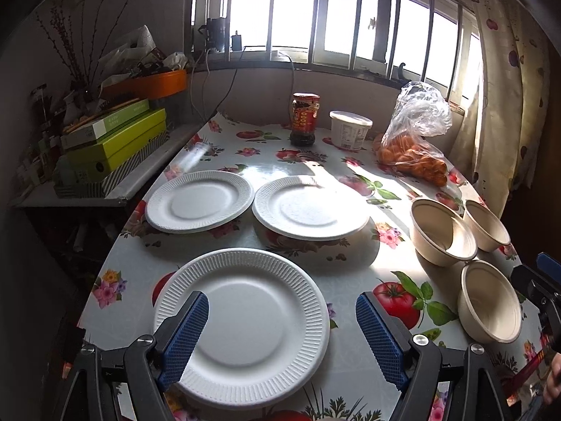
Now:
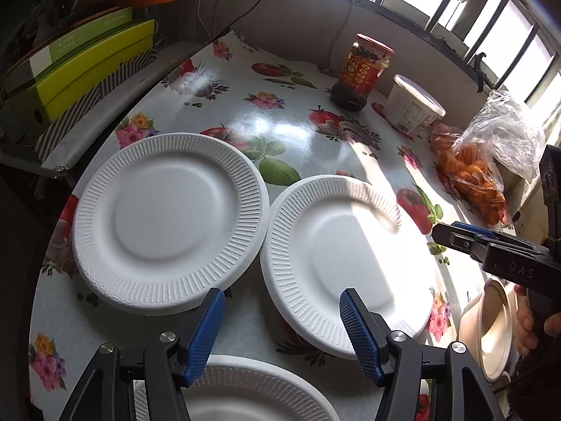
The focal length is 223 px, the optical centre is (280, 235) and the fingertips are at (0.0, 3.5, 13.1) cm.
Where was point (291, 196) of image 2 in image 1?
[266, 186]
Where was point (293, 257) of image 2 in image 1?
[270, 208]
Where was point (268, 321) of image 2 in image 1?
[260, 238]
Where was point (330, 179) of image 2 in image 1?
[289, 177]
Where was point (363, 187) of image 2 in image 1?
[311, 178]
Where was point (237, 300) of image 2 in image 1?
[241, 231]
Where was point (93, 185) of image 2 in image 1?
[155, 195]
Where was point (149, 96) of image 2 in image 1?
[178, 156]
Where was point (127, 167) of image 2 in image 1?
[174, 187]
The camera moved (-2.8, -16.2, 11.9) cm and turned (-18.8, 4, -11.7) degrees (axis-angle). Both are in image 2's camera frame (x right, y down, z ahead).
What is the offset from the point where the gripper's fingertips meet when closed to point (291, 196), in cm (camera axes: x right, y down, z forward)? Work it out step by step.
Same point in image 1: (266, 186)
Lens distortion: small
Without the rotation = (266, 186) rotated by (18.8, -4, 11.7) degrees = (267, 96)
Shift in y = 96 - 196 = -100 px
Pixels from centre = 96 - 235 = -139 px
Depth = (focal length * move down - pixels from centre * move ahead) / shift = (223 * (-16.2) - (-139) * 11.9) / (-100) = (-3612.6 - (-1654.1)) / (-100) = -1958.5 / (-100) = 19.6 cm
Right of the camera = (x - centre x) * depth / focal length = (291 - 280) * 19.6 / 223 = 1.0 cm
Down from the camera = (y - centre y) * depth / focal length = (196 - 235) * 19.6 / 223 = -3.4 cm
From the fingertips = (right, down, depth) - fingertips = (1.0, -3.4, 19.6) - (0.0, 3.5, 13.1) = (1.0, -6.9, 6.5) cm
Between the fingers? no
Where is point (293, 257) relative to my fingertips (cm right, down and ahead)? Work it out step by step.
Same point in image 1: (270, 208)
Lens distortion: small
Without the rotation = (270, 208) rotated by (18.8, -4, 11.7) degrees = (267, 124)
Shift in y = 124 - 257 = -133 px
Pixels from centre = 124 - 235 = -111 px
Depth = (focal length * move down - pixels from centre * move ahead) / shift = (223 * (-16.2) - (-111) * 11.9) / (-133) = (-3612.6 - (-1320.9)) / (-133) = -2291.7 / (-133) = 17.2 cm
Right of the camera = (x - centre x) * depth / focal length = (293 - 280) * 17.2 / 223 = 1.0 cm
Down from the camera = (y - centre y) * depth / focal length = (257 - 235) * 17.2 / 223 = 1.7 cm
From the fingertips = (right, down, depth) - fingertips = (1.0, 1.7, 17.2) - (0.0, 3.5, 13.1) = (1.0, -1.8, 4.1) cm
Between the fingers? no
